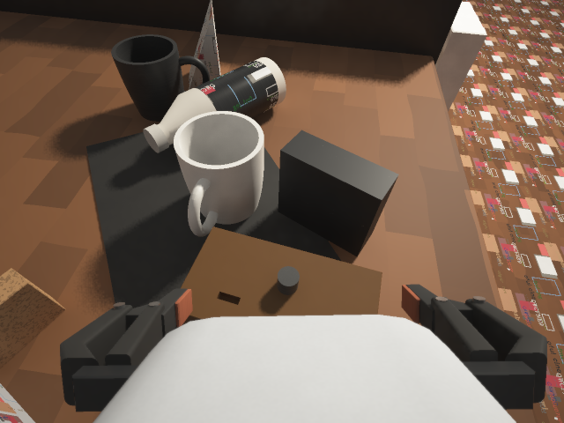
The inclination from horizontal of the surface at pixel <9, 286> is 11°.
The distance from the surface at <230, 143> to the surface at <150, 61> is 211 millimeters.
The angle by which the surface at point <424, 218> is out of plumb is 90°.
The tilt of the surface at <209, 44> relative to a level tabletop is 89°.
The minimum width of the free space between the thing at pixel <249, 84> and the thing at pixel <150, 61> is 14 millimeters.
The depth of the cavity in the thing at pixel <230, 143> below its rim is 85 millimeters.
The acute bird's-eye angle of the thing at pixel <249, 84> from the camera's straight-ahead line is 42°.
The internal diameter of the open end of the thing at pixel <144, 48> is 69 millimeters.
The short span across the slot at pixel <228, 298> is 6 millimeters.
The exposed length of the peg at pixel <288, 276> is 15 millimeters.
